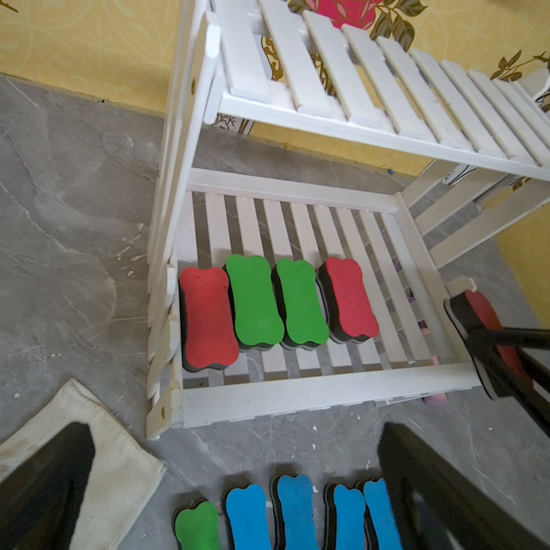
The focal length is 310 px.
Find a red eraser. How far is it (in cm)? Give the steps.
Position in the image: (206, 323)
Edges: (206, 269), (212, 367)
Apparent size = sqrt((212 - 206)^2 + (367 - 269)^2) = 98 px
Real size: about 6.8 cm
Depth = focal length * real size / apparent size = 310 * 6.8 / 98 = 21.5 cm
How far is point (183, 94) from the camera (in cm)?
15.5
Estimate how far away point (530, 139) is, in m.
0.214
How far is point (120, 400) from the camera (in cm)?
31.2
